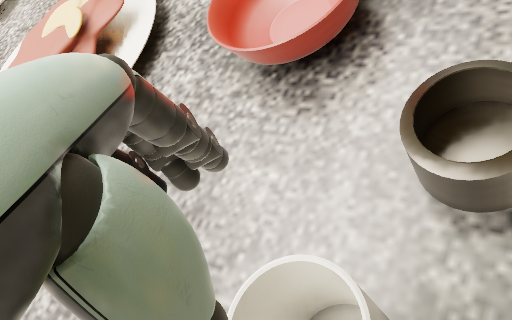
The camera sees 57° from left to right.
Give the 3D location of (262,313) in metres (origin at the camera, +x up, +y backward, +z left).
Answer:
(-0.101, -0.309, -0.004)

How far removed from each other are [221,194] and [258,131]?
0.077m

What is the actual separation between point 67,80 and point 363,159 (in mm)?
336

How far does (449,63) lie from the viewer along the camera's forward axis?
41.7 cm

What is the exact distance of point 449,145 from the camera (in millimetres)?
372

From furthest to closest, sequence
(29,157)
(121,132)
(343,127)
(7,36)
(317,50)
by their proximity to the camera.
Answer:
1. (7,36)
2. (317,50)
3. (343,127)
4. (121,132)
5. (29,157)

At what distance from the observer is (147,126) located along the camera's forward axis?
15.4 centimetres

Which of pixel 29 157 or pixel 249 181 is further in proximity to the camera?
pixel 249 181

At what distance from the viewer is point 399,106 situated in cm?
41.9

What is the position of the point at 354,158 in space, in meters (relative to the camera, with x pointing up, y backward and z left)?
(0.001, -0.413, -0.087)

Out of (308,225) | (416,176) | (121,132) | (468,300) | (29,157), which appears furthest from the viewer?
(308,225)

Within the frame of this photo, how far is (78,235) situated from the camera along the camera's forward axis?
0.084 meters

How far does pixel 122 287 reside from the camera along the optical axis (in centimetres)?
8.8

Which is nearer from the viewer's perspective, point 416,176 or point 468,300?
point 468,300

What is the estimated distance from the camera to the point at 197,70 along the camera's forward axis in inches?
23.23

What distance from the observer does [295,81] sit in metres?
0.497

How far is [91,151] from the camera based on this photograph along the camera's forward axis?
0.097m

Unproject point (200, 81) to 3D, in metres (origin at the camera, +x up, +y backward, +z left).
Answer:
(0.097, -0.576, 0.068)

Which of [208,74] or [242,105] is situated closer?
[242,105]

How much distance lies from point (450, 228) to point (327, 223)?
97mm

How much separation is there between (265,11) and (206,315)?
0.505m

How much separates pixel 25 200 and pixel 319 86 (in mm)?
426

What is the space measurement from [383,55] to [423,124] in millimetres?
106
